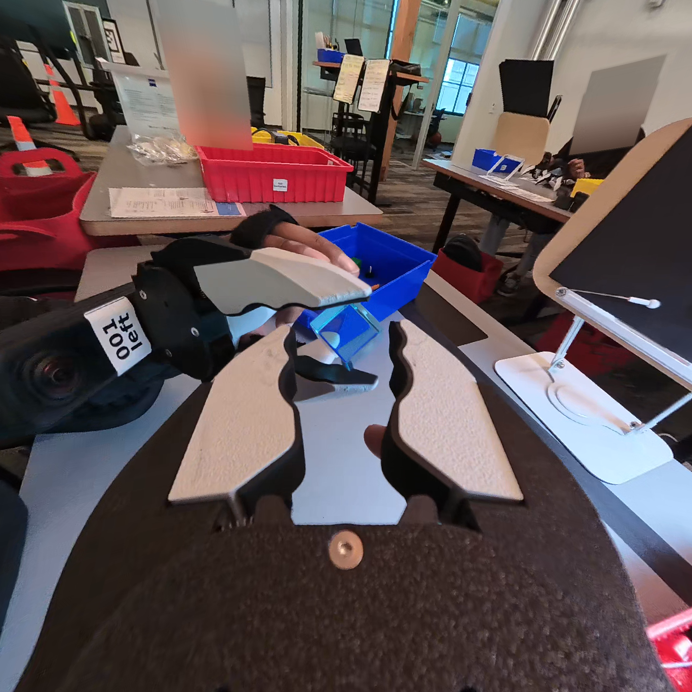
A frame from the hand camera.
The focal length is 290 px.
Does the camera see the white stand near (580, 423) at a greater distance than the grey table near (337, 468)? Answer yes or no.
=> yes
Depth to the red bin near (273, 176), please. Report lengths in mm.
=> ~790 millimeters
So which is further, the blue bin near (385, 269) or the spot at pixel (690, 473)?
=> the blue bin near (385, 269)
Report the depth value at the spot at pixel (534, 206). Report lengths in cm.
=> ~149.0 centimeters
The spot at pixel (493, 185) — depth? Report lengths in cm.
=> ~171.3 centimeters
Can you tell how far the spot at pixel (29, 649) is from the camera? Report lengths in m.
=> ~0.213 meters
